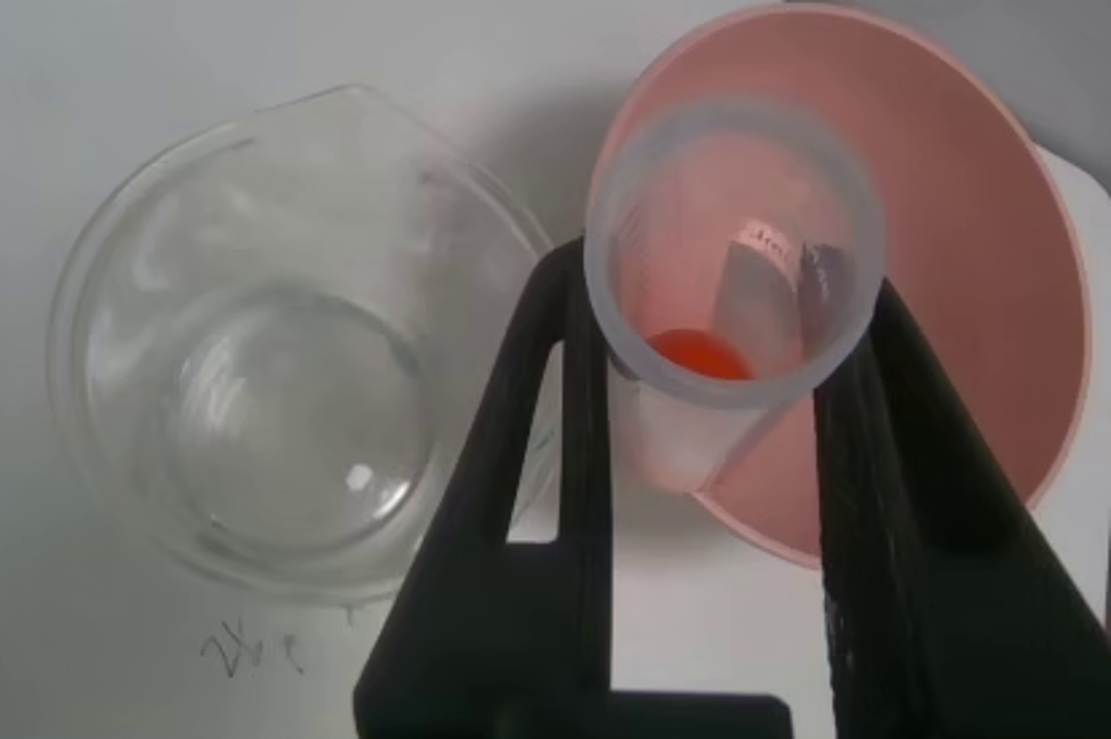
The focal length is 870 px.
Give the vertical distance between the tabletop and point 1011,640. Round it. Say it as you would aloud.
eighteen centimetres
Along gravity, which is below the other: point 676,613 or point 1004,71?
point 676,613
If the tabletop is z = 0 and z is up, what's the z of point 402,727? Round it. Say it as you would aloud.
seventeen centimetres
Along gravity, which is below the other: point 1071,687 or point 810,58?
point 810,58
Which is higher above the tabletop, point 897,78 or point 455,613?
point 455,613
